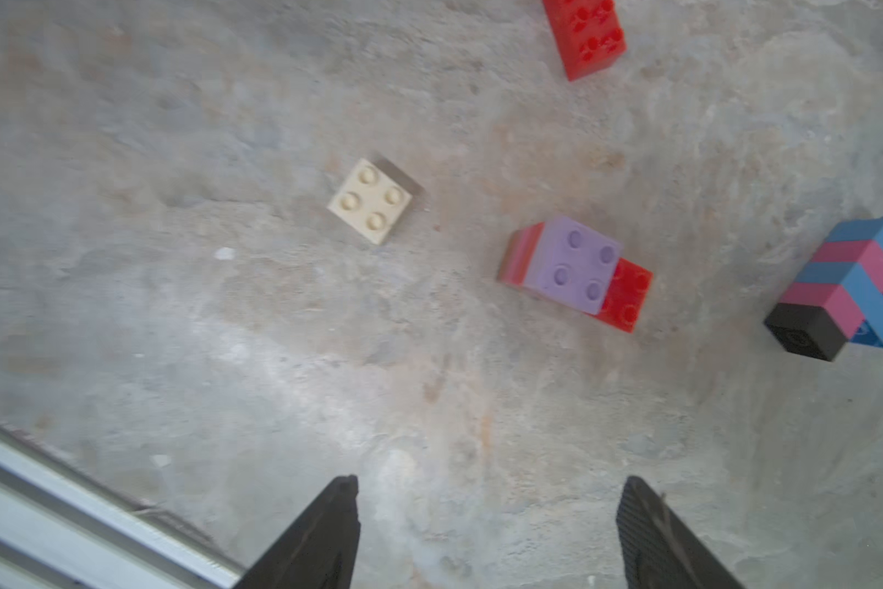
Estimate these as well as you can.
(1) In the camera image, which way should you not move to go from the cream square brick at column 371, row 202 toward the lilac square lego brick at column 576, row 255, left or right?
Solution: left
(2) Is the lilac square lego brick at column 576, row 255 closest to the left or right edge of the photo?
Solution: right
(3) Quick one, camera's view: which side of the cream square brick at column 371, row 202 is closer to the gripper, left or right?
Solution: right
